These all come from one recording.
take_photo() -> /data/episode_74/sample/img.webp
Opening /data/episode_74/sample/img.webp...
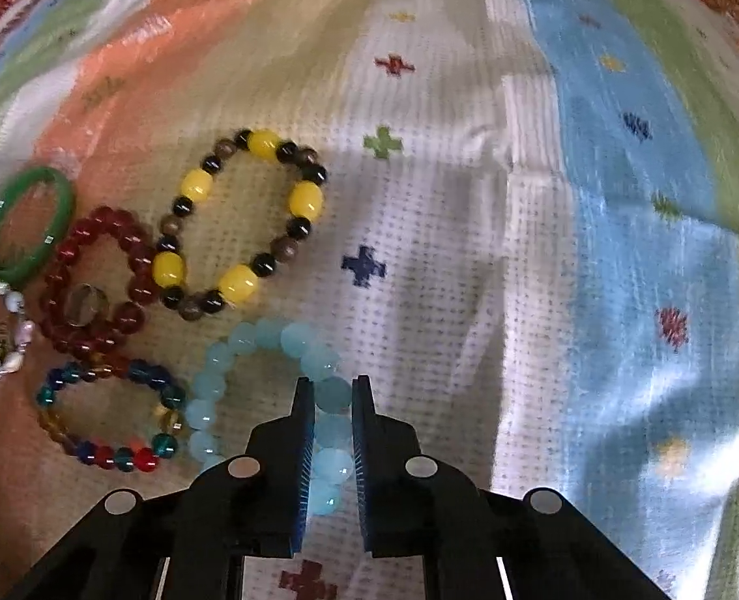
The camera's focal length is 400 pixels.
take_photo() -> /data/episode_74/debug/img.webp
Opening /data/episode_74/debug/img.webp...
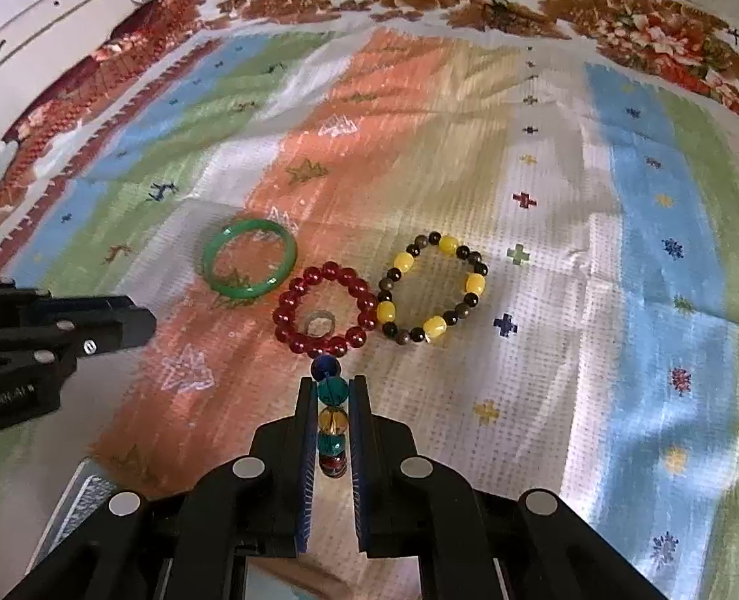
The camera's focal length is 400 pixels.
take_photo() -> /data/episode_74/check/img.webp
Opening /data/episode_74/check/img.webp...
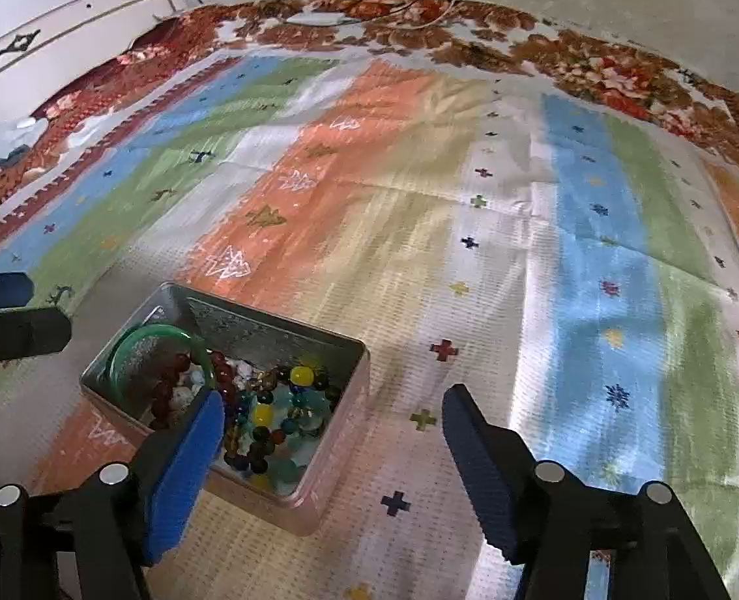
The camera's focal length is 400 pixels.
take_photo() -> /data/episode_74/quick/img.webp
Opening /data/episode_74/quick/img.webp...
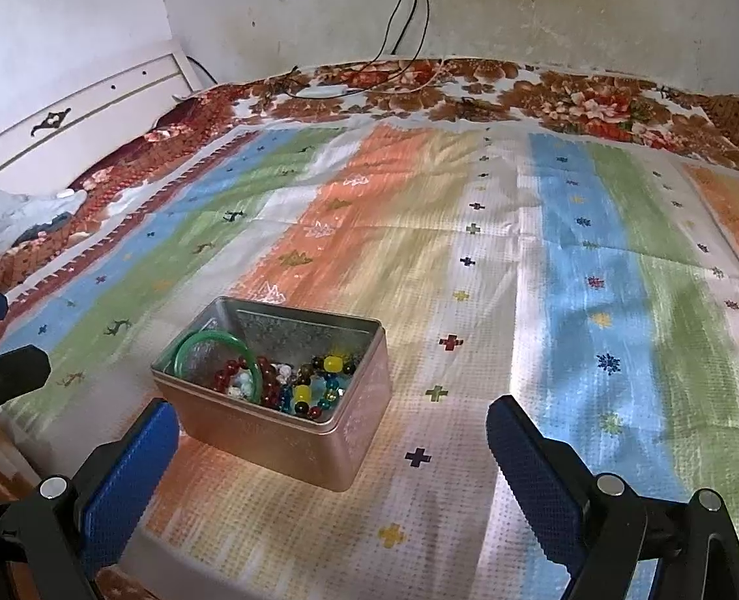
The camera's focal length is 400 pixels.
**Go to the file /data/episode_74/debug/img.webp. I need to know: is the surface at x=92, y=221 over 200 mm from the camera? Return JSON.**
{"answer": true}

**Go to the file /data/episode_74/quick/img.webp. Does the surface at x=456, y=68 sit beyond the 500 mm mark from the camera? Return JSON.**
{"answer": true}

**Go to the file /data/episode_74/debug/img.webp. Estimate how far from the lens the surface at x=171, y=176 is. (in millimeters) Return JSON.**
{"answer_mm": 364}

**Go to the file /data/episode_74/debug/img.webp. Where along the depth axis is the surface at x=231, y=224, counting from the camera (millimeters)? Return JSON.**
{"answer_mm": 319}

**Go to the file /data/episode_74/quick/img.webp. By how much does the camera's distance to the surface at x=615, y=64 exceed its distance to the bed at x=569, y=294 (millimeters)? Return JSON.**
{"answer_mm": 462}

